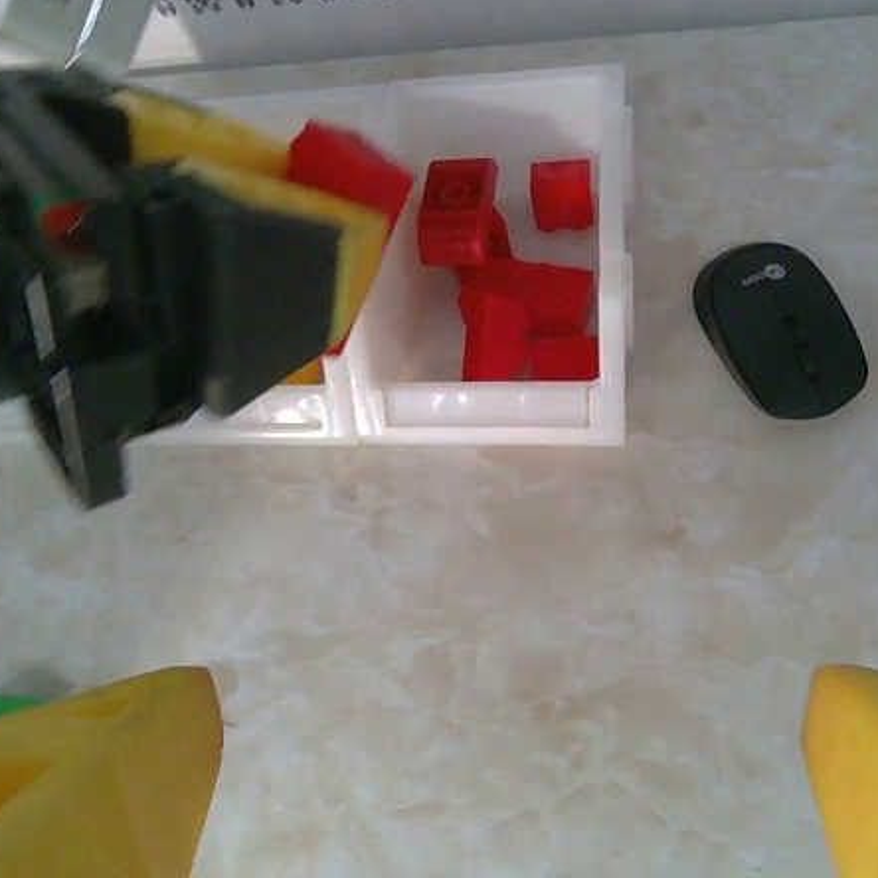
Would tapping the black mouse from the left move it closer to the middle of the image? Answer: No.
Quick one, camera's view: which side of the black mouse is closer to the gripper, right or left? Answer: Left.
